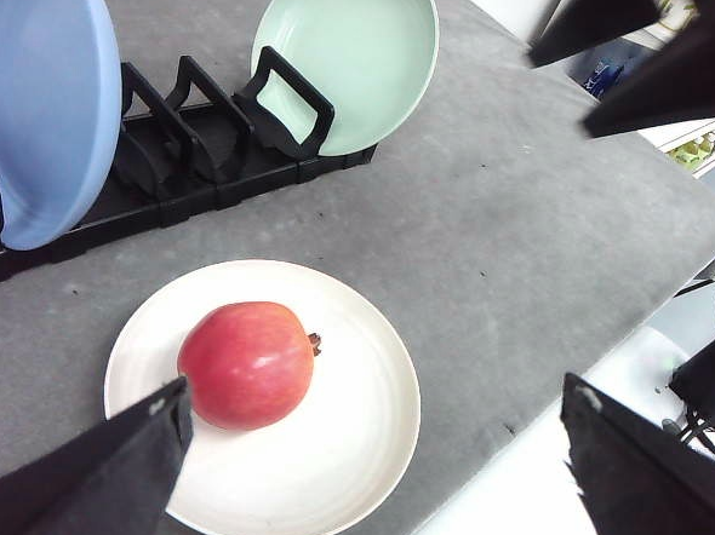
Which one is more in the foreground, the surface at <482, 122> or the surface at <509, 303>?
the surface at <509, 303>

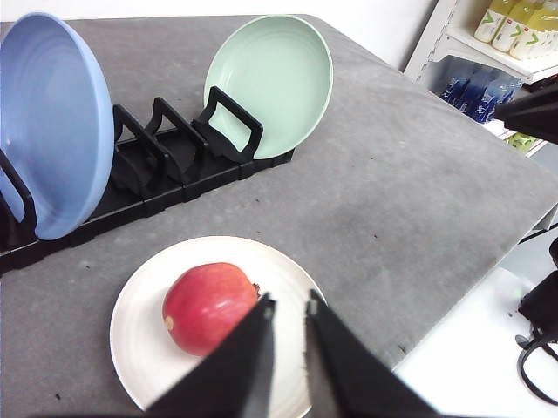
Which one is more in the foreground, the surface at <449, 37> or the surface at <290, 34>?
the surface at <290, 34>

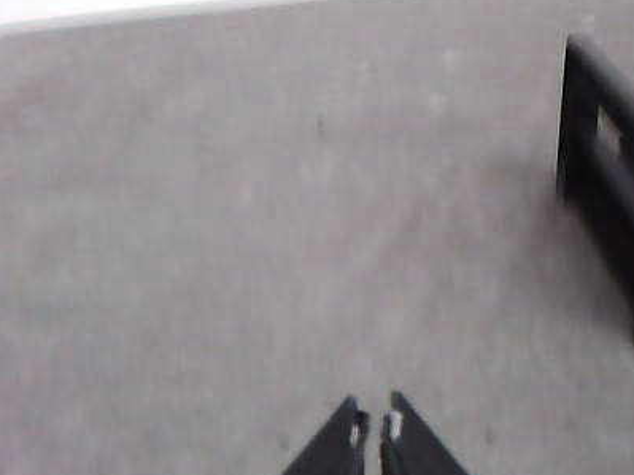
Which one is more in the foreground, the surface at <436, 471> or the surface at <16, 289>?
the surface at <436, 471>

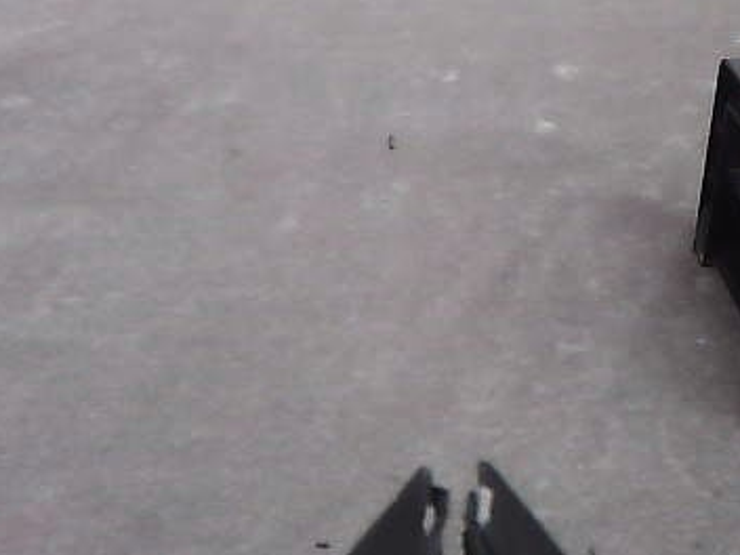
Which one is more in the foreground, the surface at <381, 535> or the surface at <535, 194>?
the surface at <381, 535>

